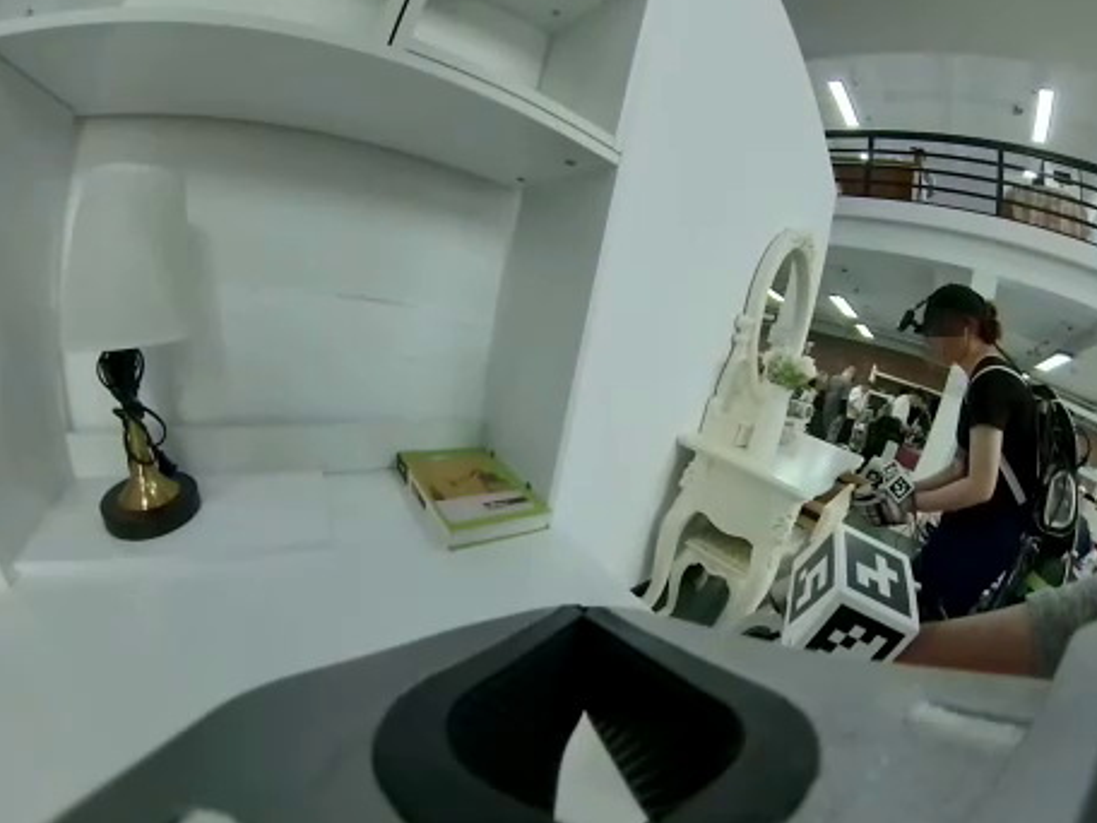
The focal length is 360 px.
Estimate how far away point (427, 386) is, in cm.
60.0
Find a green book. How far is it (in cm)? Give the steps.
Pixel: (467, 494)
Opposite edges: (414, 499), (540, 499)
Size in pixels = 540 - 414 = 126 px
Actual size ≈ 18.1 cm
Depth = focal length × actual size / size in pixels = 360 × 18.1 / 126 = 51.7 cm
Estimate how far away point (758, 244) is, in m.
1.114
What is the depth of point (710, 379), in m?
1.187
